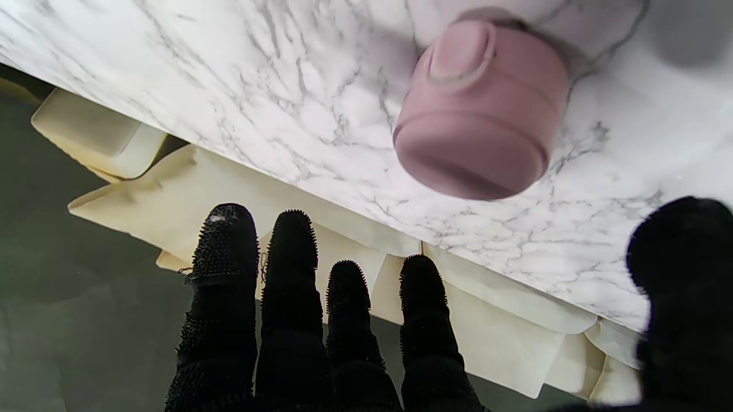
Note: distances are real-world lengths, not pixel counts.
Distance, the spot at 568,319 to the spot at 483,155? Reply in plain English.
Measured in 3D, the distance from the spot at 568,319 to the spot at 483,155 is 0.711 meters.

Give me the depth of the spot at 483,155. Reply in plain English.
Along the camera's viewing axis, the spot at 483,155 is 0.112 meters out.

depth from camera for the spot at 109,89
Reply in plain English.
Measured from the camera, the spot at 109,89 is 0.316 meters away.

